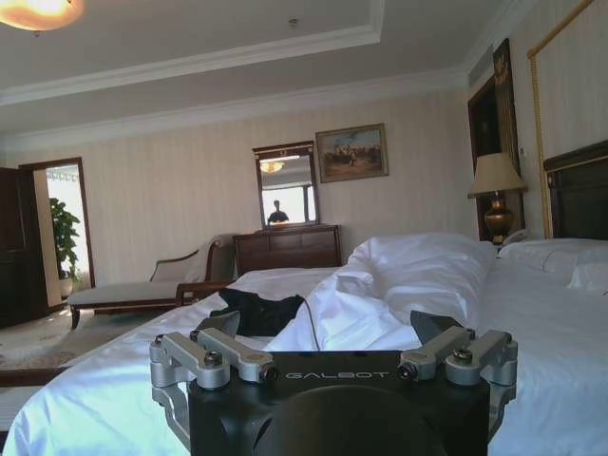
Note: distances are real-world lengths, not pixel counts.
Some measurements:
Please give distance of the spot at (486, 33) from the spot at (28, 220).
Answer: 5.736 m
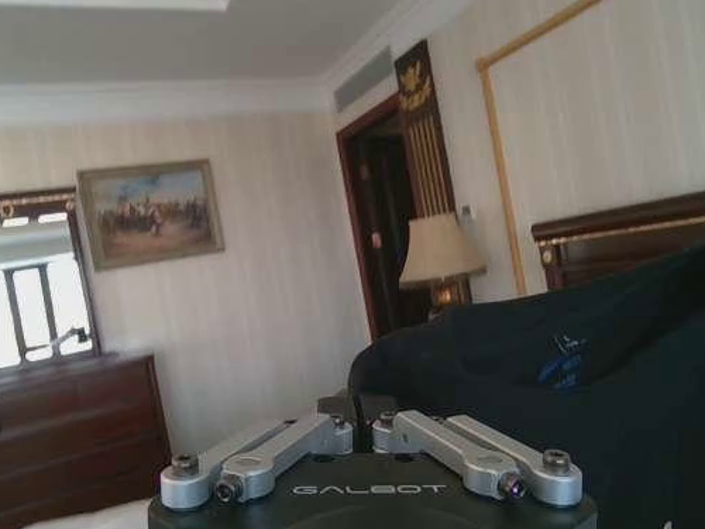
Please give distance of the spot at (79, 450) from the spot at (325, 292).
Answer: 1.837 m
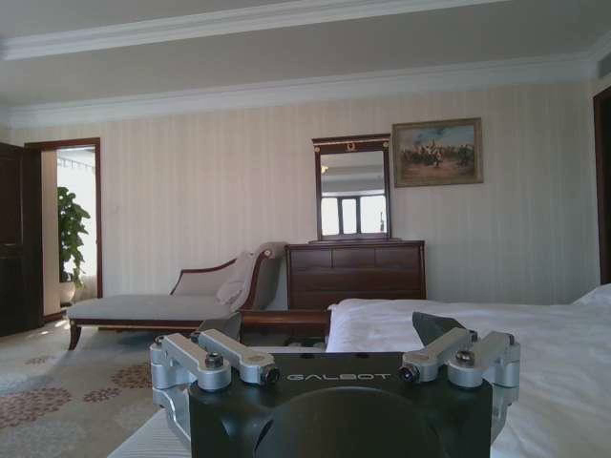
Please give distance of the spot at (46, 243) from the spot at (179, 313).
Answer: 2.274 m
